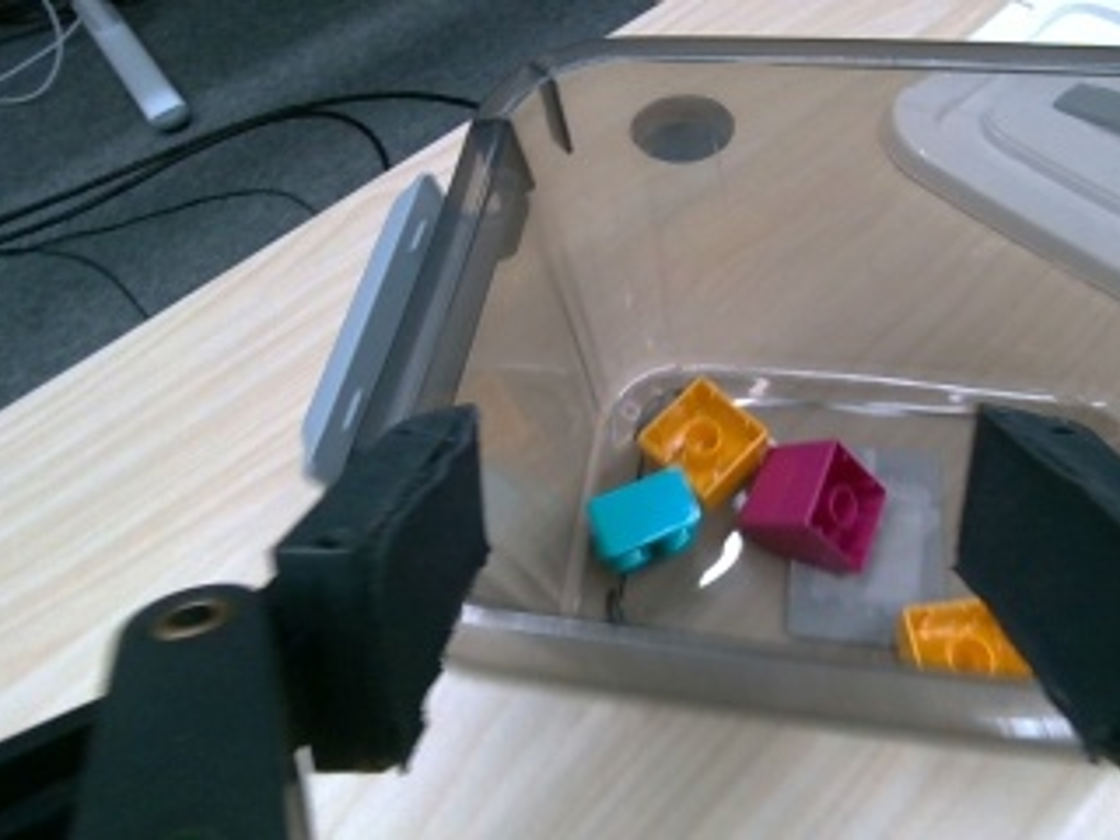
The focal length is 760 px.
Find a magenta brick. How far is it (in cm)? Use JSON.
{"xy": [813, 505], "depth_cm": 23.4}
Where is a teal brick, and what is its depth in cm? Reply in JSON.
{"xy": [642, 519], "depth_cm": 24.2}
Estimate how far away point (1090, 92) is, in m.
0.188
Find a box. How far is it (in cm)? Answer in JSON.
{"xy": [498, 211], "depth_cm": 19.1}
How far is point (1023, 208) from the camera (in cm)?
21.9
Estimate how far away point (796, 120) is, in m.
0.207
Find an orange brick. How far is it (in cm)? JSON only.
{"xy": [708, 439], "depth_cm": 25.9}
